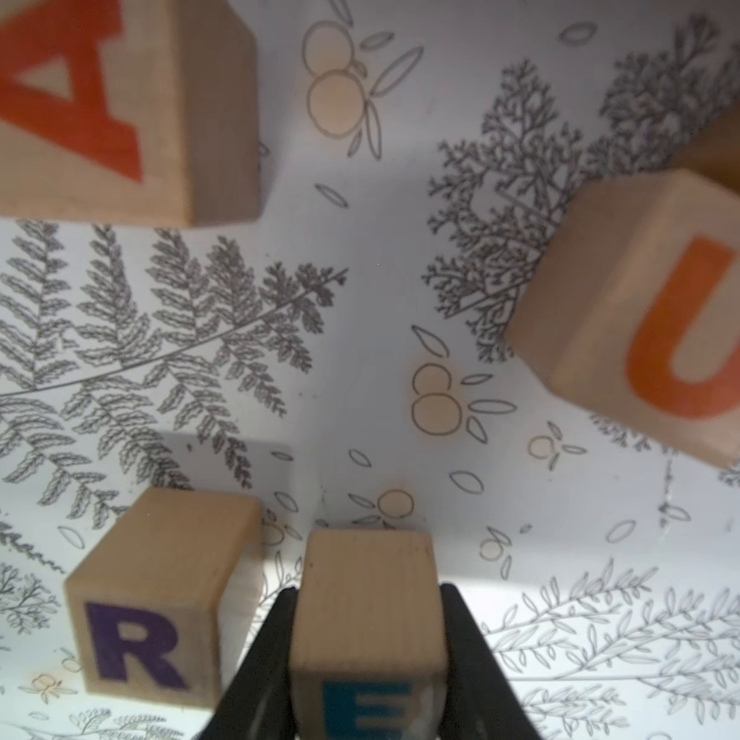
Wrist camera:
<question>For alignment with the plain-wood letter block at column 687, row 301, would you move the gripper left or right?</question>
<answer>right</answer>
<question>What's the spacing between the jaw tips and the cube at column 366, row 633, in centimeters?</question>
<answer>1.9 centimeters</answer>
